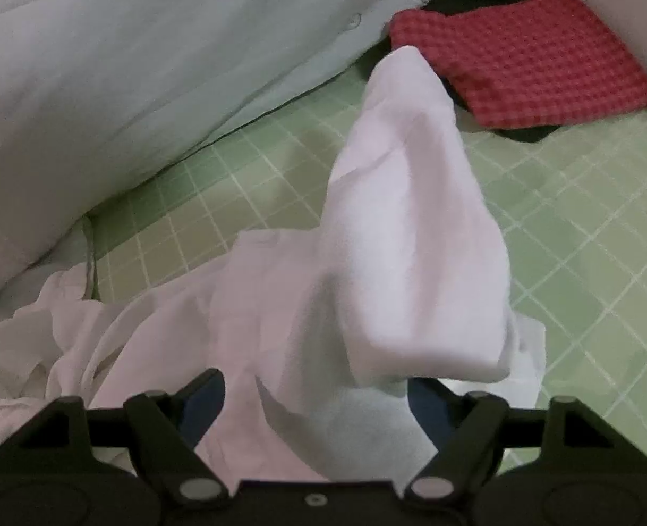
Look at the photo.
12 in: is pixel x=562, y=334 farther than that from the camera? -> no
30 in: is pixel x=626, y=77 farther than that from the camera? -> no
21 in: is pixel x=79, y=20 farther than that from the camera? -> no
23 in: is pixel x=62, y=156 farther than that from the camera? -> no
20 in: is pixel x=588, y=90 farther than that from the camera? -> no
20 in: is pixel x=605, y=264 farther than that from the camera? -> no
